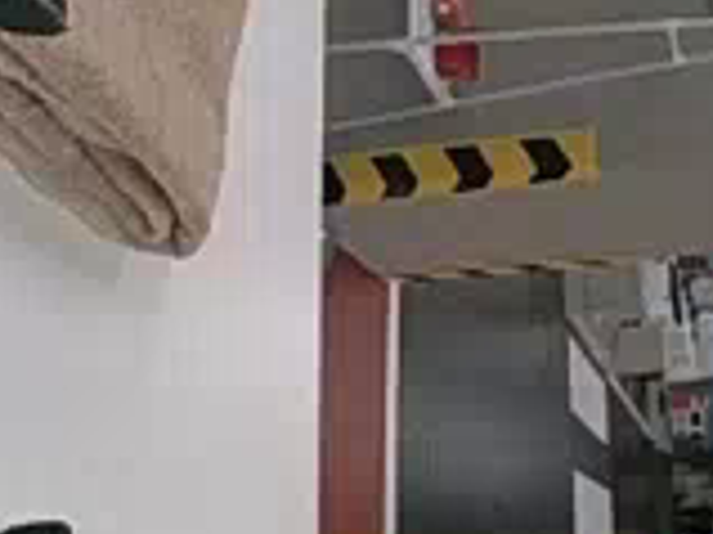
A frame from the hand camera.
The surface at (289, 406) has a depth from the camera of 0.57 metres.
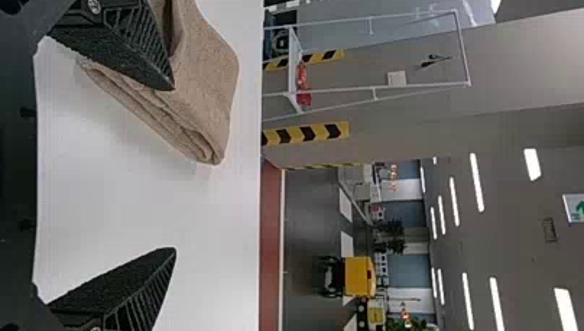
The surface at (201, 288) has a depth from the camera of 0.41 metres.
